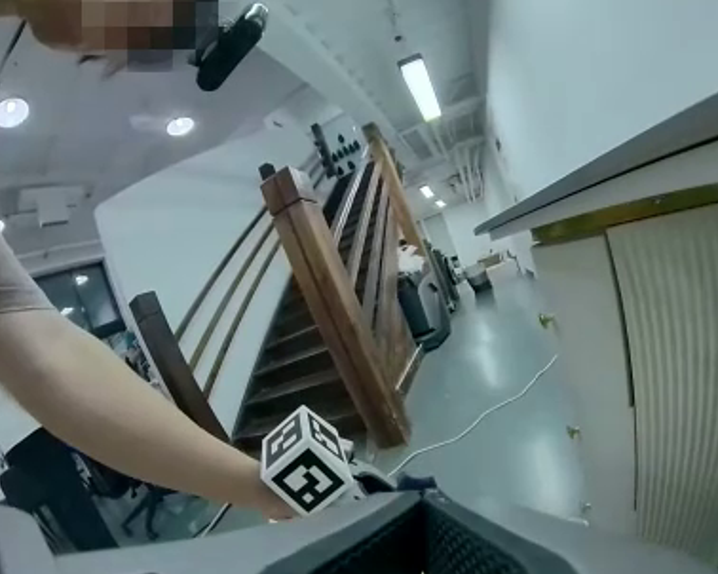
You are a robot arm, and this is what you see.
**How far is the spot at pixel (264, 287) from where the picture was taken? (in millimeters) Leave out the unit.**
2957

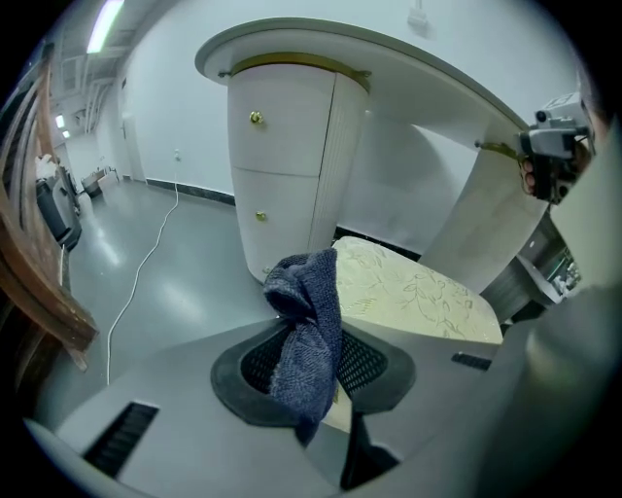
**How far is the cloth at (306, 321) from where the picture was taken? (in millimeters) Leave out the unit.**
78

